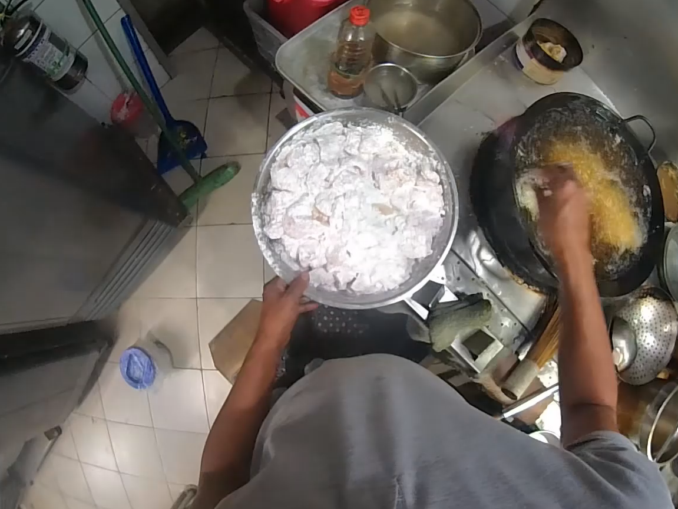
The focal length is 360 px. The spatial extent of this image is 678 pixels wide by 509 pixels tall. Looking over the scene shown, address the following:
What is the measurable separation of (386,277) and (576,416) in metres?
0.38

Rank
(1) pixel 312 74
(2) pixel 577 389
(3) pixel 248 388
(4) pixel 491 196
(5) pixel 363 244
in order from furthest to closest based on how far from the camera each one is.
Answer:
(1) pixel 312 74, (4) pixel 491 196, (5) pixel 363 244, (3) pixel 248 388, (2) pixel 577 389

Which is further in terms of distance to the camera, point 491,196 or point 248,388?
point 491,196

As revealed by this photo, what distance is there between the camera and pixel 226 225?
1.49 meters

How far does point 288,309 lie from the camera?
1.779ft

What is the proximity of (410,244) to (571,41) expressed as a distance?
71.8 cm

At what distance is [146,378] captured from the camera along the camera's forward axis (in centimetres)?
115.2

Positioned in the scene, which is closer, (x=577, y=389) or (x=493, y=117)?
(x=577, y=389)

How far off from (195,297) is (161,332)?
0.714 ft

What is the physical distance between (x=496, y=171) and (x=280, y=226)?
45.9 centimetres

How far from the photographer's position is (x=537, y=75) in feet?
2.47

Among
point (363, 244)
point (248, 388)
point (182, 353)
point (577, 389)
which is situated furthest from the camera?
point (182, 353)

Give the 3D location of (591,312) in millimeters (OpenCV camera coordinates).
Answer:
(315, 74, 371)

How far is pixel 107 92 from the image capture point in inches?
45.03

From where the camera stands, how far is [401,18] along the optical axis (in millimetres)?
758

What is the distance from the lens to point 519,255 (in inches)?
27.26

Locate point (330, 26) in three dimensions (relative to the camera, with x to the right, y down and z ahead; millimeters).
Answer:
(-42, -595, 814)

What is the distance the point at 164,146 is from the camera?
134.8 centimetres

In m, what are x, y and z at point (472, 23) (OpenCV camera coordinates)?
(0.330, -0.615, 0.764)

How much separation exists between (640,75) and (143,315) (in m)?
1.93

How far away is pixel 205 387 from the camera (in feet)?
4.48

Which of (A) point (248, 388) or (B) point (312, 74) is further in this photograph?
(B) point (312, 74)

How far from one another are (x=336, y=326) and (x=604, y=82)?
50.49 inches
